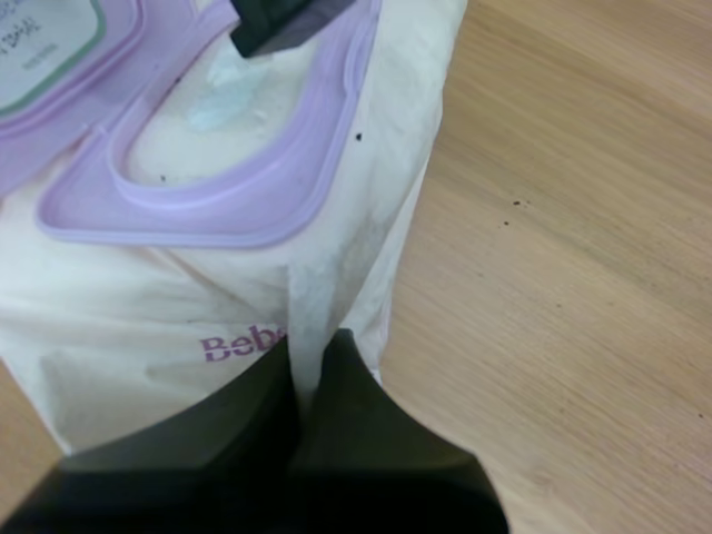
Check whether the wipe at [223, 96] lies at a greater depth than pixel [159, 322]. (yes/no)
Answer: yes
Looking at this photo, what's the depth of pixel [636, 207]?
Answer: 0.205 metres
When you look at this photo, can you tell me which of the two, pixel [170, 402] or pixel [394, 263], is positioned farther away from the camera that took it?
Answer: pixel [394, 263]
What distance separates pixel [539, 512] from the camera?
Answer: 0.142 metres
Pixel [259, 256] is how far from the camera?
Answer: 0.158 metres
What's the length of the vector from the wipe at [223, 96] to pixel [159, 322]?
Answer: 0.118 metres
Say how far pixel [170, 402] is from pixel [539, 512].
Answer: 0.128 metres
